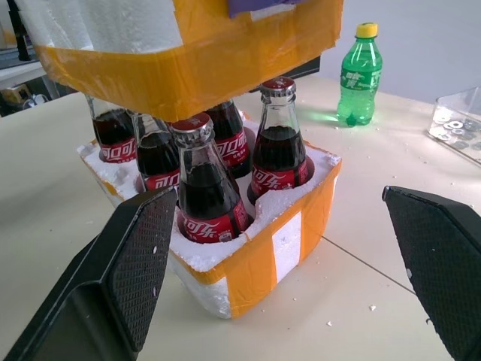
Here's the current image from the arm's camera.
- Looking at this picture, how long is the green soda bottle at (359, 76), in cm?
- I make the green soda bottle at (359, 76) about 16.1 centimeters.
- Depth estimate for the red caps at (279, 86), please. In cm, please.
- The depth is 21.9 centimeters.
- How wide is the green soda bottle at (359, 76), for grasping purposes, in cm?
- Something like 6.3 centimeters.
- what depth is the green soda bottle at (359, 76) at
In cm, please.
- 47.1 centimeters from the camera.
